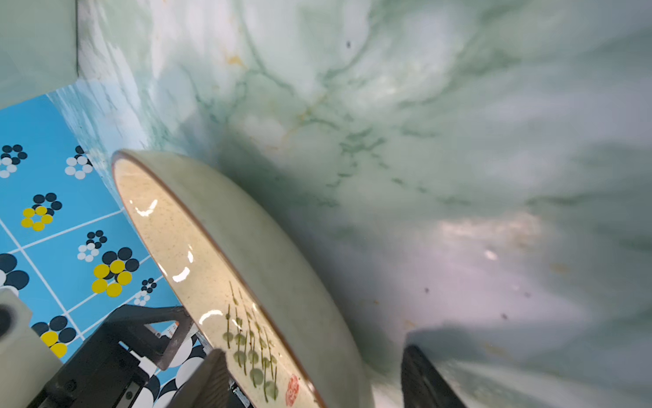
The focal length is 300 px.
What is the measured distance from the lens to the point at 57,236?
57.9 cm

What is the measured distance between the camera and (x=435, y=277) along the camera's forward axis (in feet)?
0.249

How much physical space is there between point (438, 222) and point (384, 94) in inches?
1.13

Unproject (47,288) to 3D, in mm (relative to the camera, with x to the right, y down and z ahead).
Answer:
(-559, 159, 566)

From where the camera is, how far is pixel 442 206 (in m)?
0.064

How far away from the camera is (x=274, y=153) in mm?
97

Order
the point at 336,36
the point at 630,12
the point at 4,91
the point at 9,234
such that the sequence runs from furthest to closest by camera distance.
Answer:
the point at 9,234, the point at 4,91, the point at 336,36, the point at 630,12

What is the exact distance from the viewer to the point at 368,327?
11.1cm

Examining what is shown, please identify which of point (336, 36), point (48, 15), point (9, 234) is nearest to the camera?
point (336, 36)

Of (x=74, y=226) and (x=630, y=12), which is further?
(x=74, y=226)

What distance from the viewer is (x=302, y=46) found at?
68 mm

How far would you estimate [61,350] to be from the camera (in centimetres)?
57.7

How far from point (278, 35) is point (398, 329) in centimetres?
8.9

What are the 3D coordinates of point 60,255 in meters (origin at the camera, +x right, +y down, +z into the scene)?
(-0.547, 0.100, 0.580)

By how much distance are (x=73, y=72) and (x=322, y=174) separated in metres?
0.278

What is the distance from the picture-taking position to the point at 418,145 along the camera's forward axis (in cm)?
6.1

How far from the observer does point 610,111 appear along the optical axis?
40mm

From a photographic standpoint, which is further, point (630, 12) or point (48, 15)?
point (48, 15)

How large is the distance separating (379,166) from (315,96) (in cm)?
2.3

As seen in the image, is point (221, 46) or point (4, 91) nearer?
point (221, 46)

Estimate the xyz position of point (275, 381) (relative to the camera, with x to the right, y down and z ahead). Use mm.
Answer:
(-31, 100, 179)

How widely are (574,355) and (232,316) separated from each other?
16.9cm

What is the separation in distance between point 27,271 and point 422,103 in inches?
31.09
